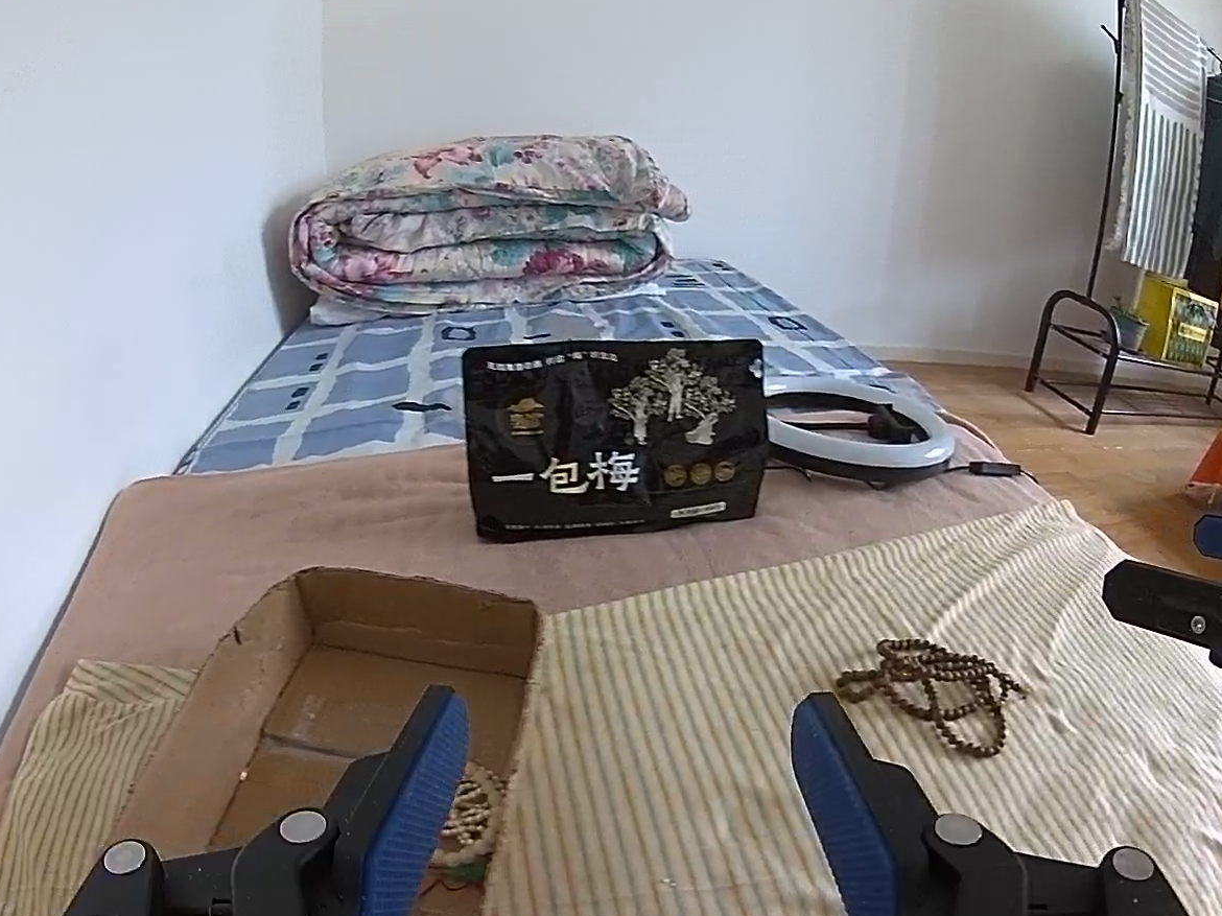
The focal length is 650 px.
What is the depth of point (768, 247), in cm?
165.6
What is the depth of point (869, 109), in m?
1.447
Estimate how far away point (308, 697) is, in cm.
34.4
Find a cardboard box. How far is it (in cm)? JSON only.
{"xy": [329, 662], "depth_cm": 36.9}
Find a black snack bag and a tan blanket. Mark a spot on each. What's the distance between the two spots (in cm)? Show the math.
Black snack bag: at (584, 436), depth ≈ 48.1 cm
Tan blanket: at (184, 554), depth ≈ 46.5 cm
Difference across the image ≈ 36.4 cm
Depth difference = 48.1 - 46.5 = 1.6 cm
Distance = sqrt(difference across the image^2 + depth difference^2) = sqrt(36.4^2 + 1.6^2) = 36.4 cm
